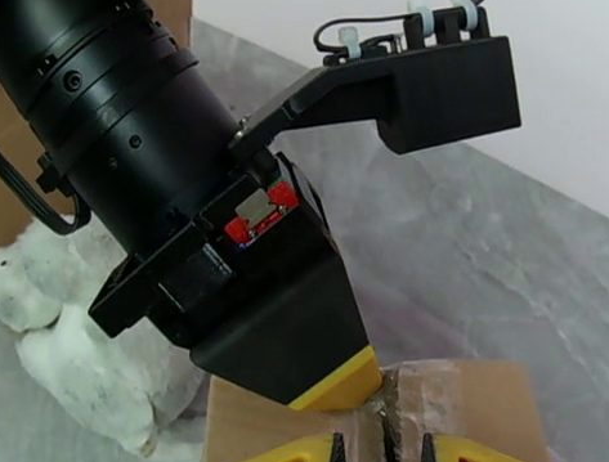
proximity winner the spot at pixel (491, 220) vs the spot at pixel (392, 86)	The spot at pixel (392, 86)
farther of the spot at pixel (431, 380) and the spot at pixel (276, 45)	The spot at pixel (276, 45)
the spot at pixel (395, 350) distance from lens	15.8 inches
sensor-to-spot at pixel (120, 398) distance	10.5 inches
